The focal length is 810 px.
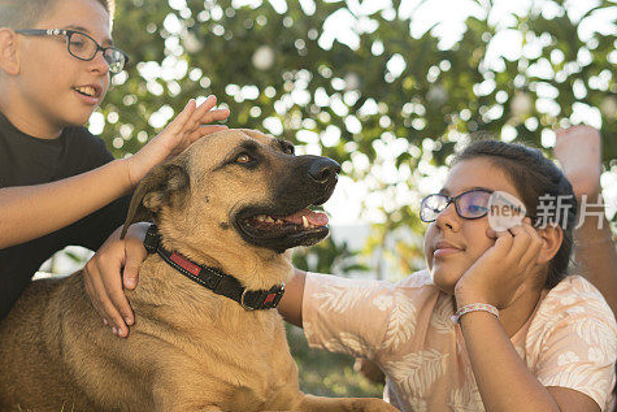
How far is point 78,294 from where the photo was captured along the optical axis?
10.4ft

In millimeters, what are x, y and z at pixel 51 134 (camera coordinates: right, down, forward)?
(-1085, -302, 3370)

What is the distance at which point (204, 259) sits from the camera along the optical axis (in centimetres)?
287

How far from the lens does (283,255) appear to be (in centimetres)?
303

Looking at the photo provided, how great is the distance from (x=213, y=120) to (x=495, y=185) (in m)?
1.13

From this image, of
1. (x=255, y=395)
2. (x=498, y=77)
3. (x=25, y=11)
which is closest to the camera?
(x=255, y=395)

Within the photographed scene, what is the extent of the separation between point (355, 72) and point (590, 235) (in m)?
1.53

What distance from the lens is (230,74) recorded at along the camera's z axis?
4.76 metres

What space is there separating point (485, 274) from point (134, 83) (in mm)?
2714

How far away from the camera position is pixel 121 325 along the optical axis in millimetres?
2820

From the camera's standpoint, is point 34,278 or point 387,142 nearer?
point 34,278

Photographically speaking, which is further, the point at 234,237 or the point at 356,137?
the point at 356,137

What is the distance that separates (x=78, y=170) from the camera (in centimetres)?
346

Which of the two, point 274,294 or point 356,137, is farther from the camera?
point 356,137

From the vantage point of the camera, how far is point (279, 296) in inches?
117

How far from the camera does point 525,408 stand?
2617 mm

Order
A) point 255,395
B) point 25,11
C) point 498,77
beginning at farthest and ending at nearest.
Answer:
point 498,77 → point 25,11 → point 255,395

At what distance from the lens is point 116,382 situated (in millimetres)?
2905

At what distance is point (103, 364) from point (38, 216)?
2.09ft

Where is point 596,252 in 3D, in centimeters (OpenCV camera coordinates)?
(140, 23, 407)

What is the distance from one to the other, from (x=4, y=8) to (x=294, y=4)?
1725 mm

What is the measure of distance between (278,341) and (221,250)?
16.1 inches

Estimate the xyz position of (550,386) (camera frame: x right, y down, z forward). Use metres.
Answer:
(0.83, 0.62, 2.84)
